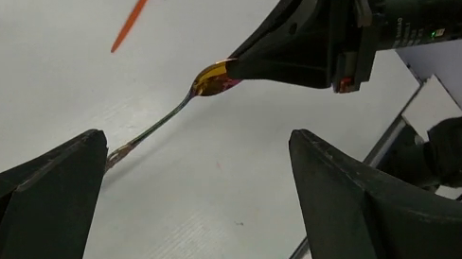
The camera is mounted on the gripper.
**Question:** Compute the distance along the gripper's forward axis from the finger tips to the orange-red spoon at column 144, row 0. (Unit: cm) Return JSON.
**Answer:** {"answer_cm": 30}

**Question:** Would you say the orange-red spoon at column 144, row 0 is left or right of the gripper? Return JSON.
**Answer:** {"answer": "left"}

